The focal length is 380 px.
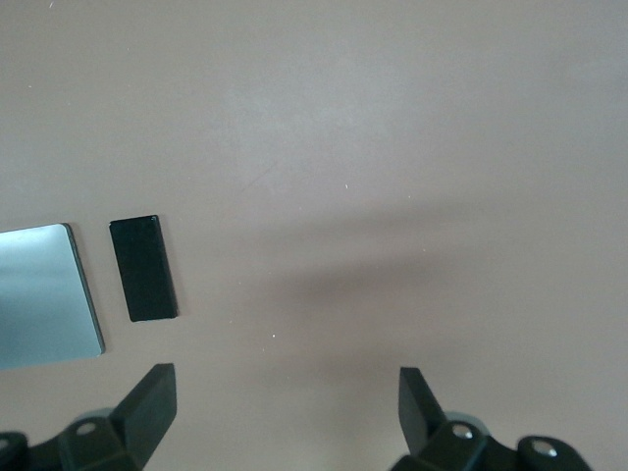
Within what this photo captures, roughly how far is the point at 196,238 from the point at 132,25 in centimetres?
30.2

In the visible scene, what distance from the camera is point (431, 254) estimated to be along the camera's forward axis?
0.550m

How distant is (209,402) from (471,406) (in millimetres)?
416

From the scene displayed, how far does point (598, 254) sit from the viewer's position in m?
0.542

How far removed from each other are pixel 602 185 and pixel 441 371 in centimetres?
35.2

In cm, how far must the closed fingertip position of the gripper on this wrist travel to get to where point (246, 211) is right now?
40.6

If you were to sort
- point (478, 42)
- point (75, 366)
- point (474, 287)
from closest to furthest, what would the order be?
point (478, 42), point (474, 287), point (75, 366)

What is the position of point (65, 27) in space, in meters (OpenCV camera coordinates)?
(-0.341, -0.284, 0.510)

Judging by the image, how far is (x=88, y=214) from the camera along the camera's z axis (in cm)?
55.6

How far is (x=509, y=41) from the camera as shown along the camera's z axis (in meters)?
0.495

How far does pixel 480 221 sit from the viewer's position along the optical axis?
1.768 ft

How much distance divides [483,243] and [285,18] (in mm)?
414

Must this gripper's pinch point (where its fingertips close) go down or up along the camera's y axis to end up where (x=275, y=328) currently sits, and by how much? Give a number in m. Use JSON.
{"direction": "down", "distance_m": 0.079}

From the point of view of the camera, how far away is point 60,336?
0.588 m

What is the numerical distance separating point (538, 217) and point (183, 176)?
507 millimetres

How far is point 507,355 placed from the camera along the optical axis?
0.574 metres

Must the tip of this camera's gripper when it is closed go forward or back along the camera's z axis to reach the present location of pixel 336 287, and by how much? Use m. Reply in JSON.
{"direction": "forward", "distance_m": 0.400}

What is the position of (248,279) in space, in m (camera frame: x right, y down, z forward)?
(-0.101, 0.063, 0.566)

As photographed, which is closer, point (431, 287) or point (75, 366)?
point (431, 287)

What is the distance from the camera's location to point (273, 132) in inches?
20.72

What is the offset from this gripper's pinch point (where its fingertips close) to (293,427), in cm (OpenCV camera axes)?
(-2.6, 24.7, 44.5)

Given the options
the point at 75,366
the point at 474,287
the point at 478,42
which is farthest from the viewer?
the point at 75,366

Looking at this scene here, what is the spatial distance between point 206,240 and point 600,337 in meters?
0.605

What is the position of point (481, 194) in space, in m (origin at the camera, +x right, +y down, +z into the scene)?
(0.232, -0.059, 0.532)

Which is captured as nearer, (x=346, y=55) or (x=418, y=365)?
(x=346, y=55)

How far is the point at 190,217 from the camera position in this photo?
1.811 ft

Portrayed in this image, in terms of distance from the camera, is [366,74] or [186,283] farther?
[186,283]
